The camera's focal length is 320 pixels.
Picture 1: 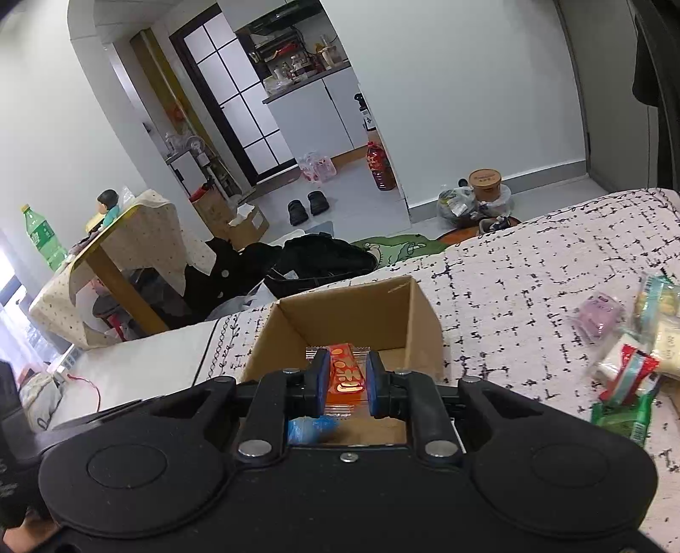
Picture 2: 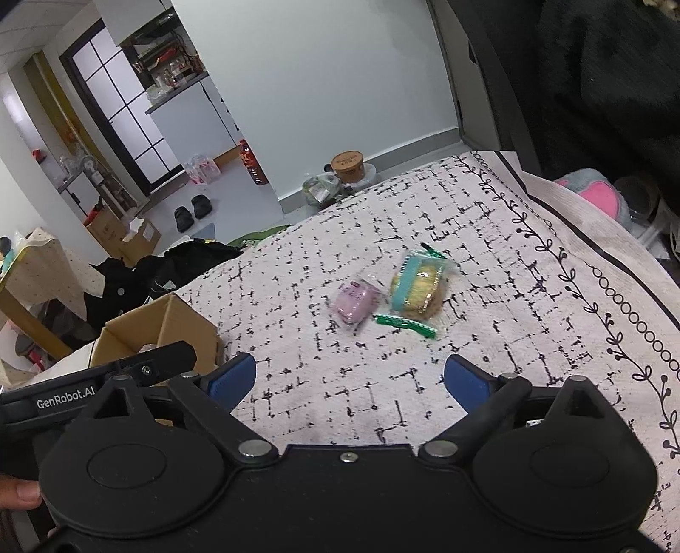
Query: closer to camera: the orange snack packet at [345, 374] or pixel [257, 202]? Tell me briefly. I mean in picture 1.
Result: That would be the orange snack packet at [345, 374].
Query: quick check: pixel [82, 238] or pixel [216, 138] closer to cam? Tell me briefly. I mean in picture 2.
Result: Going with pixel [82, 238].
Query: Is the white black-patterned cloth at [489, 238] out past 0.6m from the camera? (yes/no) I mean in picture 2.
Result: no
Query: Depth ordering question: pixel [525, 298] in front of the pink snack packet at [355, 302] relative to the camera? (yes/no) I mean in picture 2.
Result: yes
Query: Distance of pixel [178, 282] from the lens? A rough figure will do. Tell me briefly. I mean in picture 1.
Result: Roughly 1.2m.
